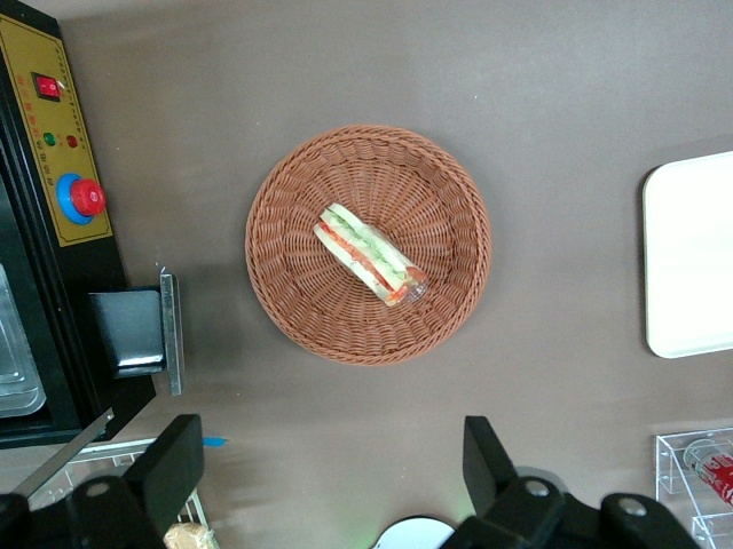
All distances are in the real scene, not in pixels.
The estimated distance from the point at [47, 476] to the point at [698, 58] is 81.9 cm.
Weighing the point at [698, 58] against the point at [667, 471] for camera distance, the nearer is the point at [698, 58].
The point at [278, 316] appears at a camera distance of 55.4 cm.
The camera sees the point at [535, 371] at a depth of 62.6 cm.
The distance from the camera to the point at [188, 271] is 59.8 cm.
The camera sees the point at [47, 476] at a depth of 41.3 cm.
